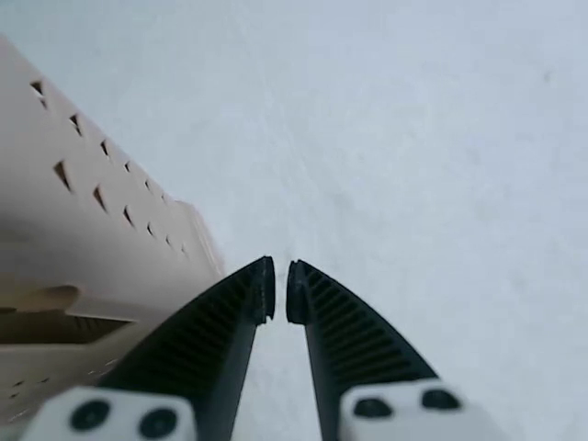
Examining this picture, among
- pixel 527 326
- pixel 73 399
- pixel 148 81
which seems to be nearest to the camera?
pixel 73 399

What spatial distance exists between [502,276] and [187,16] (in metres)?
0.250

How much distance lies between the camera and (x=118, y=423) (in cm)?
6.9

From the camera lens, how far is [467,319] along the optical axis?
0.200m

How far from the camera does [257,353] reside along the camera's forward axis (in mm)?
206

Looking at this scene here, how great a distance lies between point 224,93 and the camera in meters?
0.256

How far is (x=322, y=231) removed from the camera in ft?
0.729

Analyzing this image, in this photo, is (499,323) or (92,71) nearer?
(499,323)

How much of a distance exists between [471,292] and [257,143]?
0.141m

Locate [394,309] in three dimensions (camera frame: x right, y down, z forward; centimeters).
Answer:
(4.6, 4.4, 20.6)

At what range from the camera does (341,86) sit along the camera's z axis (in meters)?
0.248

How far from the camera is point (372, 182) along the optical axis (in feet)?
0.746

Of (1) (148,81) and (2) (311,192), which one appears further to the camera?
(1) (148,81)

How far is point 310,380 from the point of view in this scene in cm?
19.9

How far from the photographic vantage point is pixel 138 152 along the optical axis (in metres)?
0.250

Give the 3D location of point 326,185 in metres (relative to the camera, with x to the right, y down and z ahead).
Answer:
(0.013, -0.020, 0.230)

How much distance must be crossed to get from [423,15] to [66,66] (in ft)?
0.765

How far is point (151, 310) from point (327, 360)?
0.079 meters

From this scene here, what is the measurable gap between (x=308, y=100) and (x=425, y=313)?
0.453 feet

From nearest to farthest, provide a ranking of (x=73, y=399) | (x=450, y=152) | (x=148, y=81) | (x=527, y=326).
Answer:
(x=73, y=399) → (x=527, y=326) → (x=450, y=152) → (x=148, y=81)

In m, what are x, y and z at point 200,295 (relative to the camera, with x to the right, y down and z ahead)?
(-0.028, 0.021, 0.115)

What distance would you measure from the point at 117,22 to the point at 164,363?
0.897 feet

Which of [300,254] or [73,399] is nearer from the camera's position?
[73,399]
